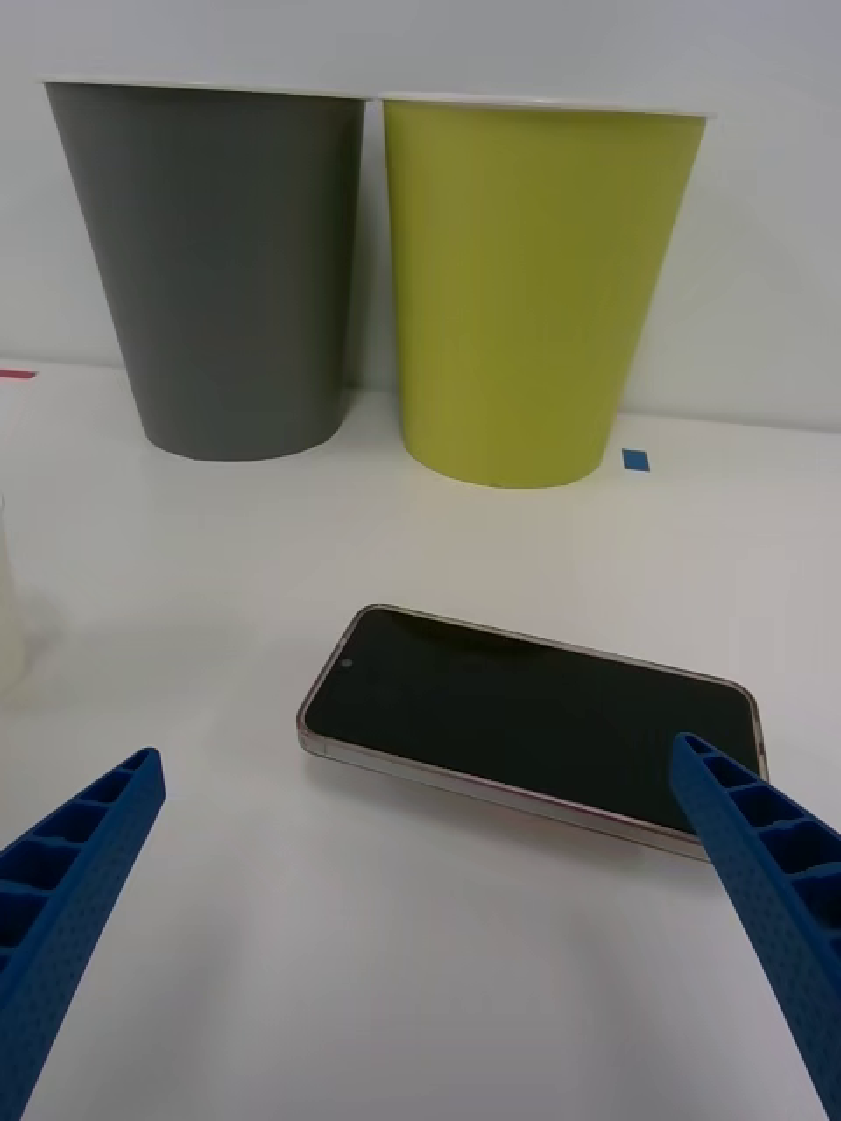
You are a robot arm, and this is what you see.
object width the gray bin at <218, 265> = 0.170 metres.
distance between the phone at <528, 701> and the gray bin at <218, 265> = 0.329 metres.
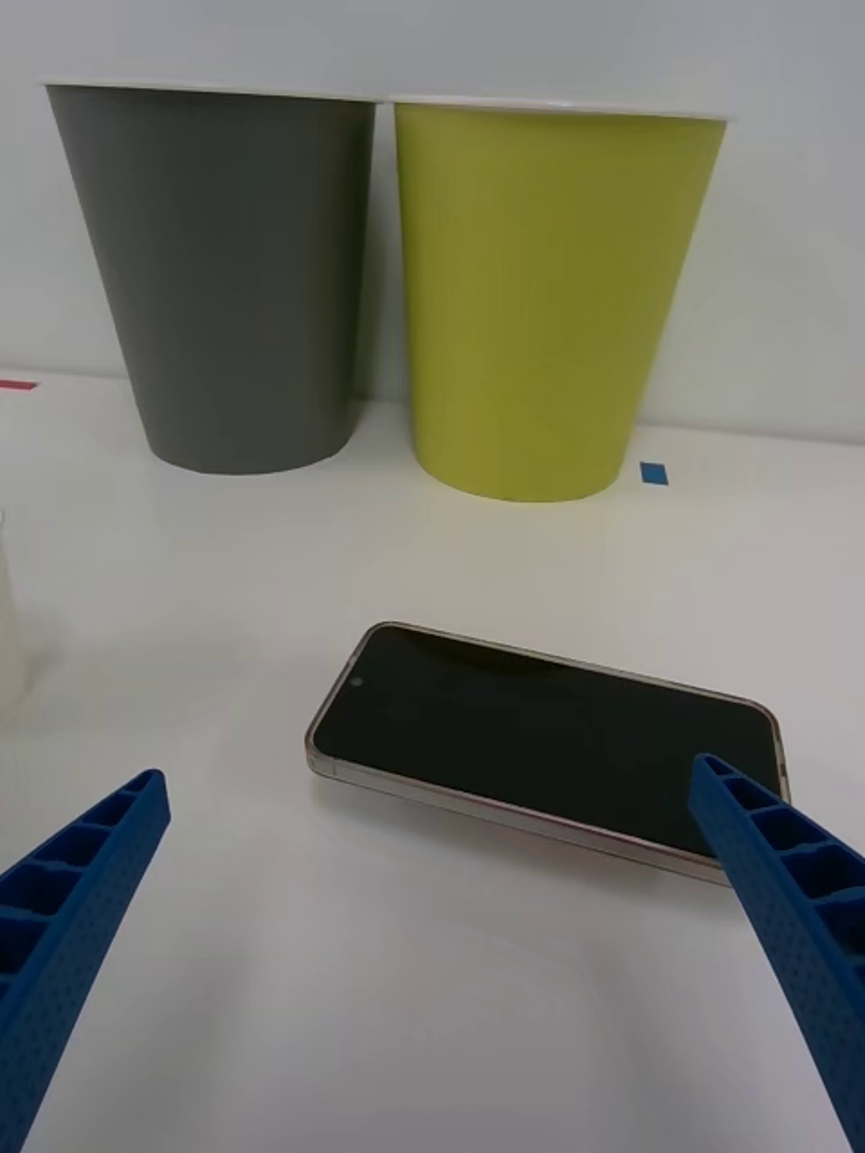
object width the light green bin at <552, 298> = 0.167 metres.
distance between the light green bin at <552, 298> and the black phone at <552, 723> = 0.259 metres.
